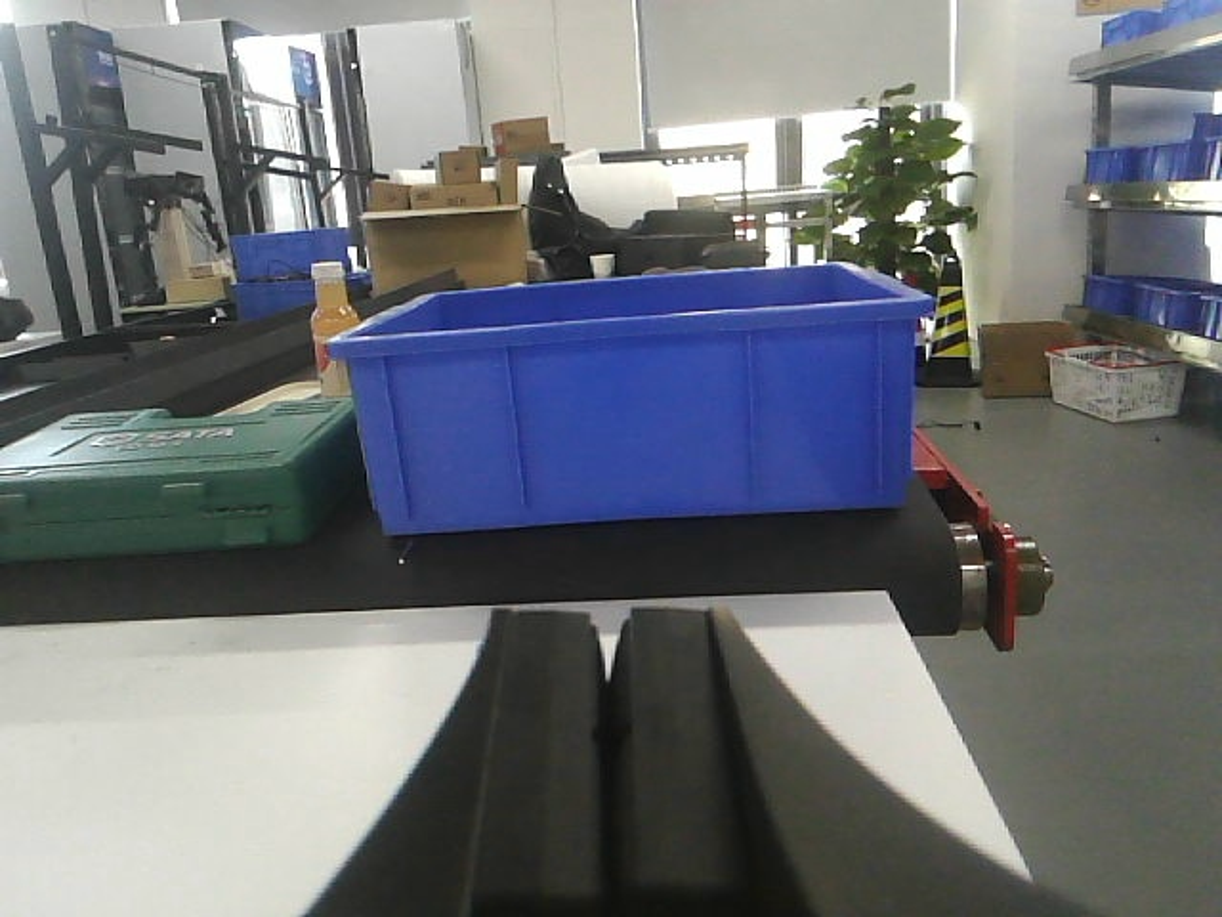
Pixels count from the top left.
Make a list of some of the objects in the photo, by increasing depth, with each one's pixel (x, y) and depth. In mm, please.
1. blue plastic bin: [789, 388], 750 mm
2. green plastic case: [151, 480], 804 mm
3. orange bottle with white cap: [335, 314], 1263 mm

